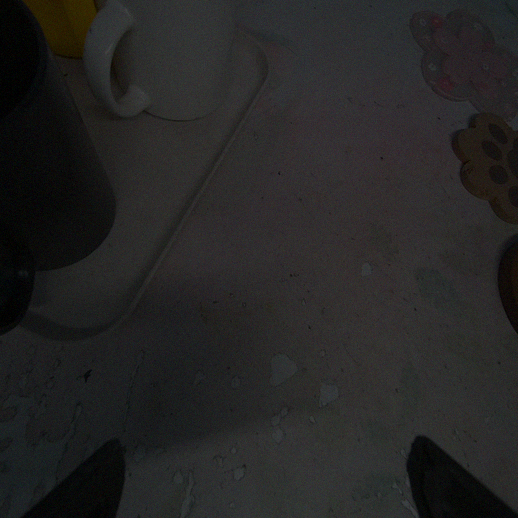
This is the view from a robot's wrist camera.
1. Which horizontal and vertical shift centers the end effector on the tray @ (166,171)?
It needs 7.2 centimeters left and 5.7 centimeters up.
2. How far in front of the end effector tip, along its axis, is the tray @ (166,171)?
Around 15.6 centimeters to go.
